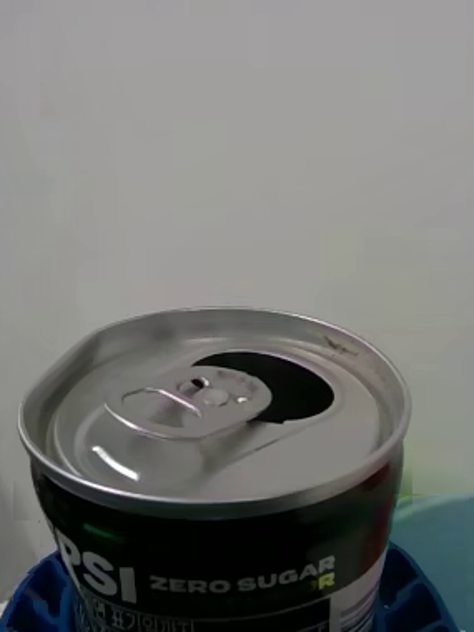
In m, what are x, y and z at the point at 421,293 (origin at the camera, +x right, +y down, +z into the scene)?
(0.130, -0.016, 0.466)

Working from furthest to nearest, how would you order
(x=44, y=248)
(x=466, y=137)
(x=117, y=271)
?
(x=44, y=248), (x=117, y=271), (x=466, y=137)

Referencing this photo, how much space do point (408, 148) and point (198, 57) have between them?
23.9cm

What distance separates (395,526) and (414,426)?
104mm

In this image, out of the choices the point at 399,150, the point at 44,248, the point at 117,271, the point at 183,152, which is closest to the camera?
the point at 399,150

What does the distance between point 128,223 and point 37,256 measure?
0.296 meters

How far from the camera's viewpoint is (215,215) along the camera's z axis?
2.061 feet

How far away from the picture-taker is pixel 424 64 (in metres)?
0.423

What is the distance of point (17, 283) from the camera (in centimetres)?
108.5

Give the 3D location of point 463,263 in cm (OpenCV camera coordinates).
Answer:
(14.9, -3.4, 43.5)

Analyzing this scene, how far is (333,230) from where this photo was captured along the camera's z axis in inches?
20.32

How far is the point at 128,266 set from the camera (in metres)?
0.781

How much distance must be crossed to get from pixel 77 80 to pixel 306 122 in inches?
14.74

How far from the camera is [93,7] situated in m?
0.704

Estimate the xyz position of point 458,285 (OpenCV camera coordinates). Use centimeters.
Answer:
(14.8, -2.0, 44.2)

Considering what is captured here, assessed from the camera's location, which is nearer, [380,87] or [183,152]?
[380,87]

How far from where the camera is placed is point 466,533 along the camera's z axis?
42.3 centimetres

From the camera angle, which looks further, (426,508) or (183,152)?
(183,152)

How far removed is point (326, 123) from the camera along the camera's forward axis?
496 millimetres

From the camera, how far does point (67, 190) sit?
858 mm

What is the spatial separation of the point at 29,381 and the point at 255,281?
70.2 centimetres

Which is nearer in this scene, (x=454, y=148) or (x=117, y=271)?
(x=454, y=148)

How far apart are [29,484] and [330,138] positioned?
1096 millimetres
